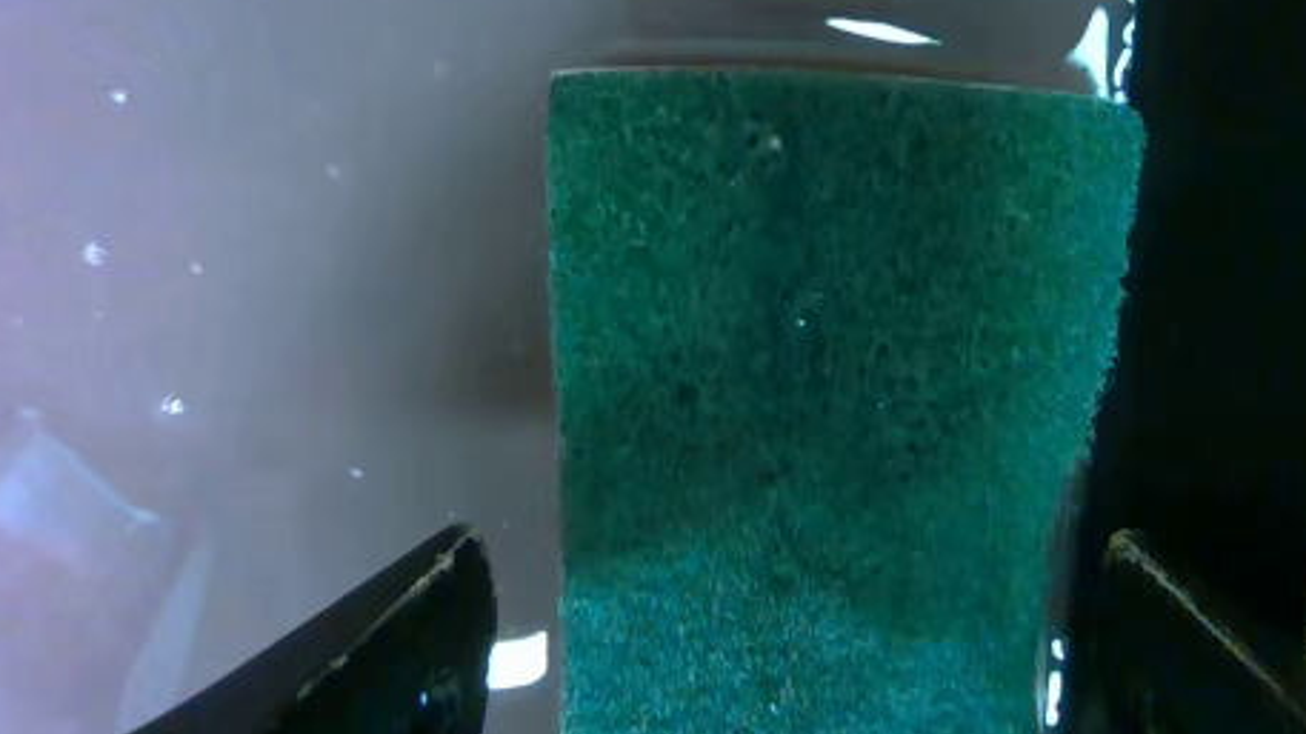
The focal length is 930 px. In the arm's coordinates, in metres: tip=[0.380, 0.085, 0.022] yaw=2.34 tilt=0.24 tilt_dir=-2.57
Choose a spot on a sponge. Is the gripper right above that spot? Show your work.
Sponge: pixel (841, 232)
Spot straight below the gripper: (789, 579)
Gap right in the picture ≈ 0.004 m
Gap up in the picture ≈ 0.038 m
Picture right, in the arm's axes = (cos(yaw), sin(yaw)) = (cos(2.34), sin(2.34)) = (-0.696, 0.718)
Picture up, in the arm's axes = (-sin(yaw), cos(yaw)) = (-0.718, -0.696)
Move = gap right * picture right + gap up * picture up = 0.004 * (-0.696, 0.718) + 0.038 * (-0.718, -0.696) = (-0.030, -0.024) m
Target = tip + move = (0.380, 0.085) + (-0.030, -0.024) = (0.350, 0.061) m
Length of the move = sqrt((-0.030)^2 + (-0.024)^2) = 0.038 m
Lined up (within 0.02 m)? 0.038 >= 0.02, so no
